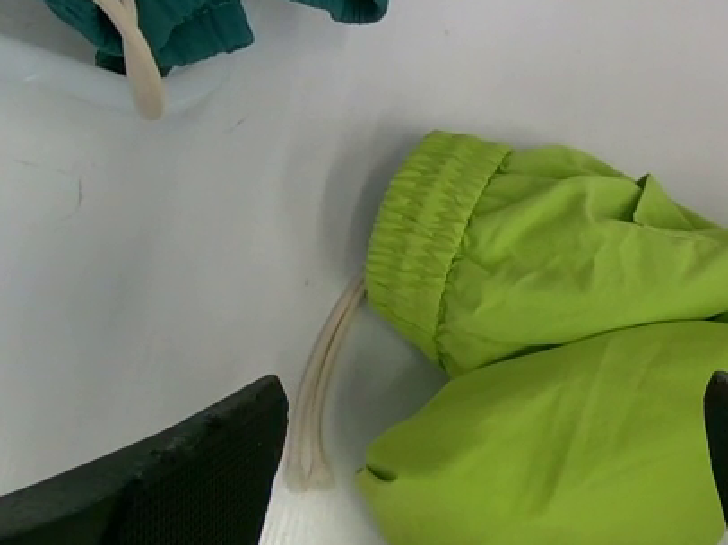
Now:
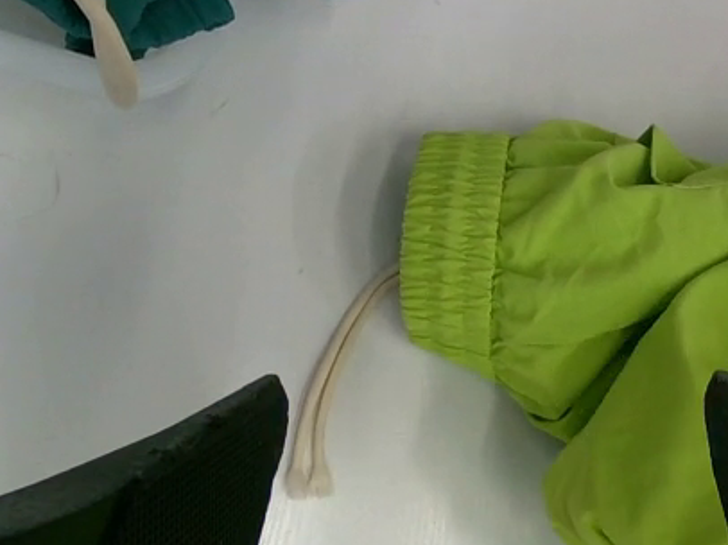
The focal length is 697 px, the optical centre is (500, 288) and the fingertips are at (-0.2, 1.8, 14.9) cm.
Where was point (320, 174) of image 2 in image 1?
[323, 186]
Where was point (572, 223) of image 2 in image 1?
[539, 229]
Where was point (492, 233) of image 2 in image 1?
[463, 220]
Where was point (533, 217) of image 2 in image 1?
[504, 215]
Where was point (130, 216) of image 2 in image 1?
[146, 223]
